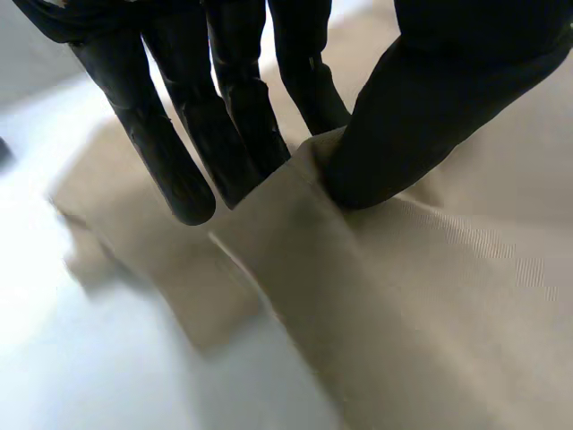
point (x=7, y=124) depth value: 47.8cm
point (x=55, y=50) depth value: 58.4cm
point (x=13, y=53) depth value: 55.2cm
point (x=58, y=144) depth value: 38.0cm
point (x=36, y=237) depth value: 27.2cm
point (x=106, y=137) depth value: 36.1cm
